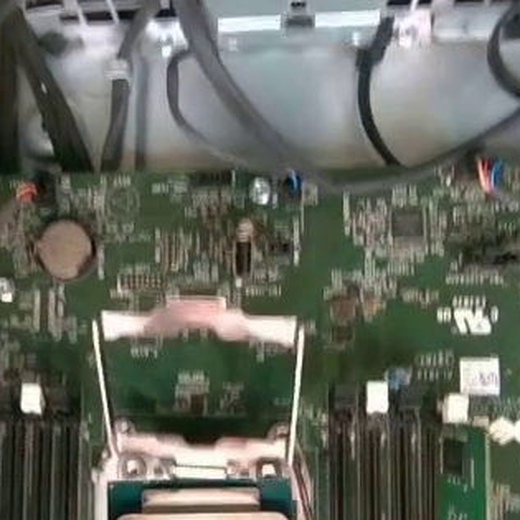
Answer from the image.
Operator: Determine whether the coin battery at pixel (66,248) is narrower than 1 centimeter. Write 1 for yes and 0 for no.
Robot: 0
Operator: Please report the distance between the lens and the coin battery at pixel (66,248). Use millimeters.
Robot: 239 millimeters.
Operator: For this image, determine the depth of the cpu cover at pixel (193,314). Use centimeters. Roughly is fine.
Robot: 23 centimeters.
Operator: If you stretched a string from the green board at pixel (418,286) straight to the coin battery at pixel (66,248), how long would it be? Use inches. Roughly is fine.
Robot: 5 inches.
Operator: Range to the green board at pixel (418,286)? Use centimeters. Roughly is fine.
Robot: 23 centimeters.
